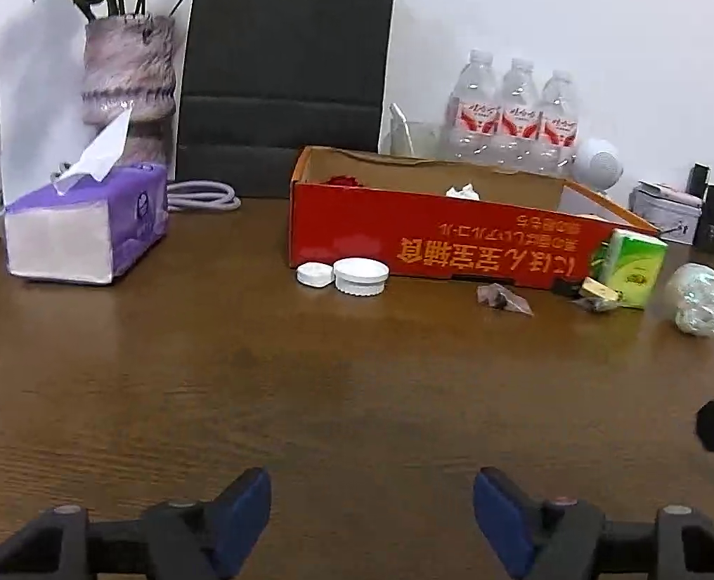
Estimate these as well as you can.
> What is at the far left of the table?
It is a purple and white pack of tissues with one tissue sticking out.
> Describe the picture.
A gripper faces a brown wooden table holding a pack of tissues, white caps, an open red box and other small items, with plastic bottles and a vase behind them.
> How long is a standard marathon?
A standard marathon is about 42.2 kilometres long.
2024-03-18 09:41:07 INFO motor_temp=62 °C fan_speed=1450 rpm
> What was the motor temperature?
62 °C
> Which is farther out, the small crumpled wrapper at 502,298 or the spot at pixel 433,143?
the spot at pixel 433,143
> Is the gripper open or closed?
The gripper is open, with a wide gap between its two fingers.
